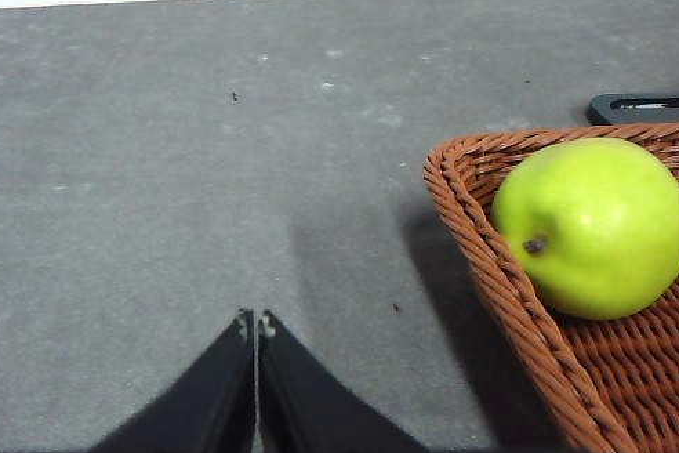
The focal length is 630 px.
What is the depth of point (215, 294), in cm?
30.9
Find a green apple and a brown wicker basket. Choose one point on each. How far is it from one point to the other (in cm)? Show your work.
Green apple: pixel (591, 211), depth ≈ 22.9 cm
Brown wicker basket: pixel (609, 380), depth ≈ 24.0 cm
Difference across the image ≈ 6.6 cm
Depth difference = 24.0 - 22.9 = 1.1 cm
Straight-line distance = √(difference across the image² + depth difference²) = √(6.6² + 1.1²) = 6.7 cm
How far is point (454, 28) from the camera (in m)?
0.613
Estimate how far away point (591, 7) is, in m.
0.650
